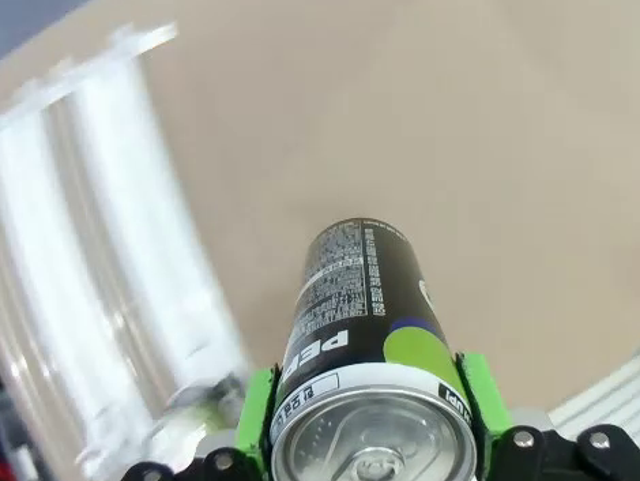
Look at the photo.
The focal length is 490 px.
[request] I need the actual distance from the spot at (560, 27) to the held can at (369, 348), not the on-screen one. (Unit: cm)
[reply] 47.4 centimetres
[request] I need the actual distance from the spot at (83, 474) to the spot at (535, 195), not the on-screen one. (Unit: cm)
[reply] 54.8 centimetres
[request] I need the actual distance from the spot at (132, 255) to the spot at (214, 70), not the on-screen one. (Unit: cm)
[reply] 19.2 centimetres
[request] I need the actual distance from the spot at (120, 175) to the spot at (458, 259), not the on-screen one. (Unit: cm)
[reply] 33.0 centimetres
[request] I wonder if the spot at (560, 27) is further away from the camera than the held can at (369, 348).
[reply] yes
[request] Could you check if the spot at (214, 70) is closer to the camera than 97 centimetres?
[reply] yes
